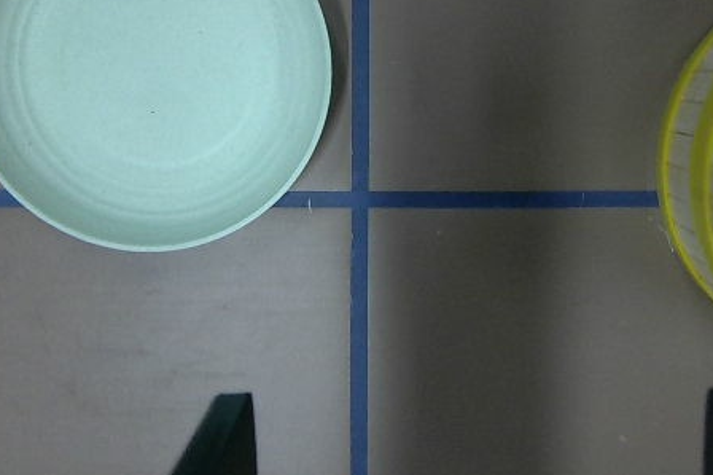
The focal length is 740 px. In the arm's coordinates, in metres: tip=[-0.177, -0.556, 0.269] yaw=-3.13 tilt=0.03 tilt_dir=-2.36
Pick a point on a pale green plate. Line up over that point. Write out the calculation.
Pale green plate: pixel (144, 45)
Where the gripper would land: (429, 203)
Error right in the picture ≈ -0.161 m
Error up in the picture ≈ 0.094 m
Picture right, in the arm's axes = (cos(yaw), sin(yaw)) = (cos(-3.13), sin(-3.13)) = (-1.000, -0.012)
Picture up, in the arm's axes = (-sin(yaw), cos(yaw)) = (0.012, -1.000)
Move = error right × picture right + error up × picture up = -0.161 × (-1.000, -0.012) + 0.094 × (0.012, -1.000) = (0.162, -0.092) m
Target = tip + move = (-0.177, -0.556) + (0.162, -0.092) = (-0.015, -0.648) m
Distance to move = √(0.162² + (-0.092)²) = 0.186 m
Lined up before the move (within 0.02 m)? 0.186 ≥ 0.02, so no
